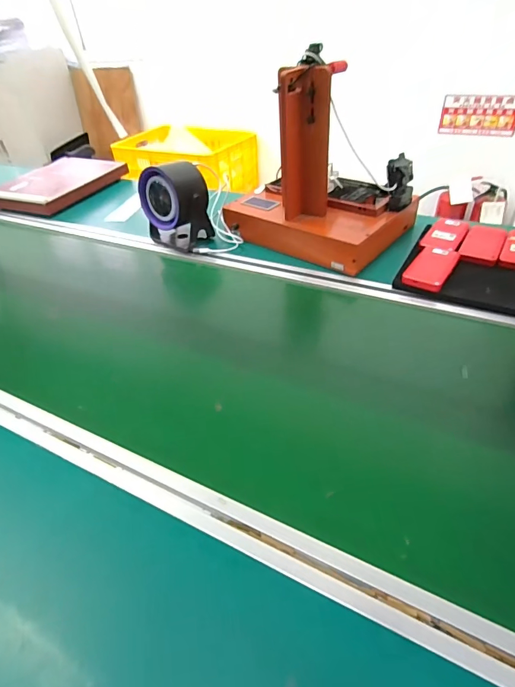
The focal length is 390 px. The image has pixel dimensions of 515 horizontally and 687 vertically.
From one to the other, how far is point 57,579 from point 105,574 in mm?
48

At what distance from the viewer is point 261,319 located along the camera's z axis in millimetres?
1011

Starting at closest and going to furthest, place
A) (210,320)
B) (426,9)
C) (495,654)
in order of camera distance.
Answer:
1. (495,654)
2. (210,320)
3. (426,9)

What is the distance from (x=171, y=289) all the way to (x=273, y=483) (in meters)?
0.565

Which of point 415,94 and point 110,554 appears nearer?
point 110,554

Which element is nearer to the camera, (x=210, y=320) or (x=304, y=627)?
(x=304, y=627)

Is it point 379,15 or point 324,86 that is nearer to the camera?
point 324,86

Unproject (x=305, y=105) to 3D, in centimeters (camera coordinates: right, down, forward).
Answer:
(8.1, -40.1, 66.4)

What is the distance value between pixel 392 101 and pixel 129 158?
1.554 meters

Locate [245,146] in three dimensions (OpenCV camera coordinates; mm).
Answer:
(-70, -1132, 2263)

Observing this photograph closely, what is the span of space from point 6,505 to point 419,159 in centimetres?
244.9

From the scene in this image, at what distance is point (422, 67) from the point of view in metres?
2.014

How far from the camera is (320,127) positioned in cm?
67.9

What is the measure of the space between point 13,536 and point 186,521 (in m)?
0.184

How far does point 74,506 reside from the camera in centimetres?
42.0

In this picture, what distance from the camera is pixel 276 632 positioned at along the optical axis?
32.9 cm

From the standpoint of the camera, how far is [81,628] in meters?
0.350

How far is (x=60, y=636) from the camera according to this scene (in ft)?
1.143

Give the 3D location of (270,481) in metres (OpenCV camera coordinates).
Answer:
(0.019, 0.210, 0.599)

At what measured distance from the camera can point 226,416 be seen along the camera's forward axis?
2.049ft

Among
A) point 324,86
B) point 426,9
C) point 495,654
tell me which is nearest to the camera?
point 495,654

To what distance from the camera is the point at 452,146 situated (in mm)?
2047

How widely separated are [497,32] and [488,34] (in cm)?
3.8
